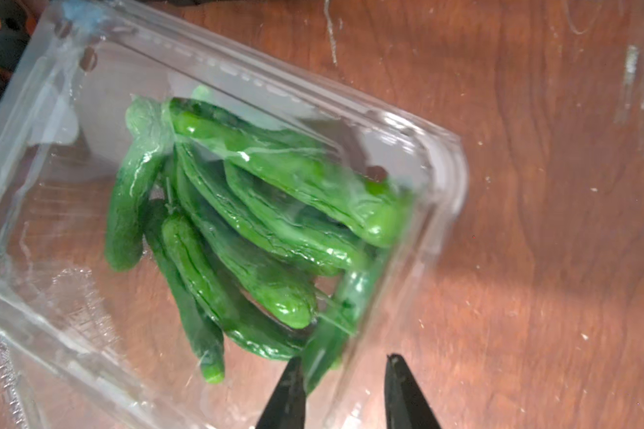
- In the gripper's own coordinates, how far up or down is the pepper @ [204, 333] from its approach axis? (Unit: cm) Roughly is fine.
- 3 centimetres down
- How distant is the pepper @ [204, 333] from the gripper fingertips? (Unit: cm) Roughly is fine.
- approx. 8 centimetres
